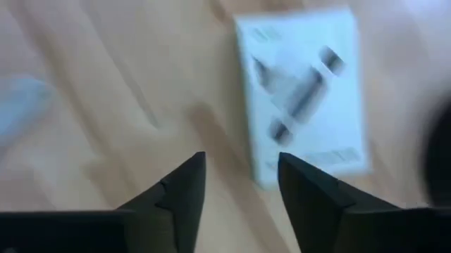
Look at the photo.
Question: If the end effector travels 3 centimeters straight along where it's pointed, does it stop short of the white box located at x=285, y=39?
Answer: Yes.

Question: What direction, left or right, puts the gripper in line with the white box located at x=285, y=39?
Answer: right

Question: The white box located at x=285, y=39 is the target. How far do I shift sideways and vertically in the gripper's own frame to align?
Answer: 3.2 centimeters to the right / 5.6 centimeters up.

